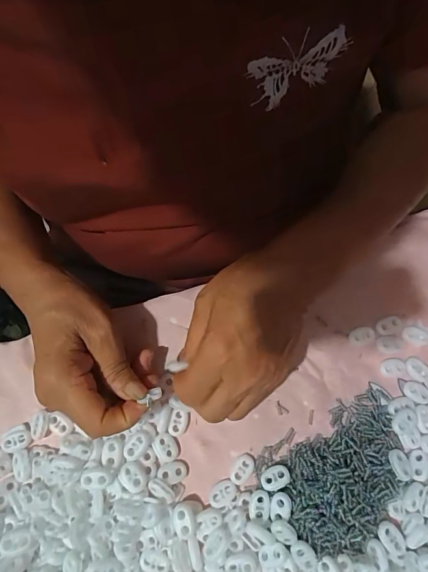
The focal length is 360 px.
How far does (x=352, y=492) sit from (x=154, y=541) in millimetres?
150

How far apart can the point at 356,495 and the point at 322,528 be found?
3.4 cm

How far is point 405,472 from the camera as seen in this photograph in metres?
0.280

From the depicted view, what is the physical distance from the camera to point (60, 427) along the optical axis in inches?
11.42

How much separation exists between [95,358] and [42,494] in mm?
106

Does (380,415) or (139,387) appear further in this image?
(380,415)

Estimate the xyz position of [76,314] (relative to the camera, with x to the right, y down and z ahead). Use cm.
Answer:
(-9.8, 2.0, 25.8)

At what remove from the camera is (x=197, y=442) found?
0.292 metres

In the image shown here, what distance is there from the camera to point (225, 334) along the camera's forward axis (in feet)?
0.759

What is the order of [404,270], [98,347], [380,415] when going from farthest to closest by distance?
[404,270] → [380,415] → [98,347]

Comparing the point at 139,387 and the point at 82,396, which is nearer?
the point at 82,396

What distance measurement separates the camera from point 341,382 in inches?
12.21

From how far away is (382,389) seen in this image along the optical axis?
0.308 meters

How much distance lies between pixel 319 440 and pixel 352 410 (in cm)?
3.9

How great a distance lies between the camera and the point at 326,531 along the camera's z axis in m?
0.262

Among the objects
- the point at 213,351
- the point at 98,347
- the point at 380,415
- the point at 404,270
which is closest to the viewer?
the point at 213,351

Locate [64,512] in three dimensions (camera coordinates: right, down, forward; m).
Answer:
(-0.107, 0.162, 0.260)

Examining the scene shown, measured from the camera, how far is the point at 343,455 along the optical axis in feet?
0.927

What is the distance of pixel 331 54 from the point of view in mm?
206

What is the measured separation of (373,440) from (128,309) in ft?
0.754

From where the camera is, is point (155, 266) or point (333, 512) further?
point (155, 266)

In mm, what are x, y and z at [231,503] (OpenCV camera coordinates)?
(14, 165, 276)

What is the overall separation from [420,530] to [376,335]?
14.6 cm
